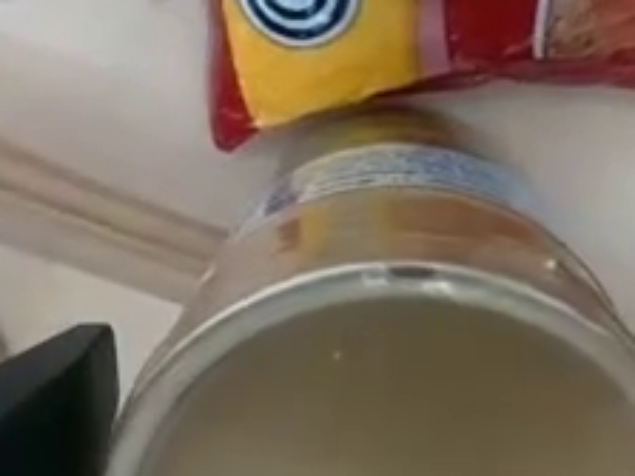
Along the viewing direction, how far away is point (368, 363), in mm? 85
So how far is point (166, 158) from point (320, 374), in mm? 116
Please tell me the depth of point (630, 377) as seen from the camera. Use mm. 82
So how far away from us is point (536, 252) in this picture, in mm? 95
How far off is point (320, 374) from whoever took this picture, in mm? 85
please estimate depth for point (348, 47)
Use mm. 154
